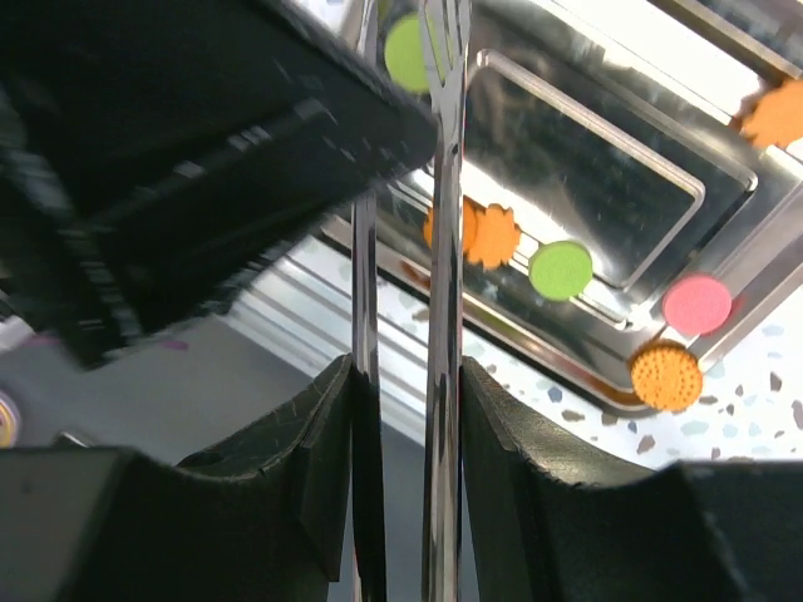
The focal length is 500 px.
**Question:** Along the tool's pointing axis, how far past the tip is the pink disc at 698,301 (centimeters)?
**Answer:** 14.5 cm

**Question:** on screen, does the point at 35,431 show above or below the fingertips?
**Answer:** below

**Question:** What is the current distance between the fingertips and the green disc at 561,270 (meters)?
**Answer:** 0.239 m

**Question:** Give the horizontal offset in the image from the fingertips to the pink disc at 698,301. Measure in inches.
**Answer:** 8.1 in to the right

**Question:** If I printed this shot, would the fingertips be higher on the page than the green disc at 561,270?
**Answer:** no

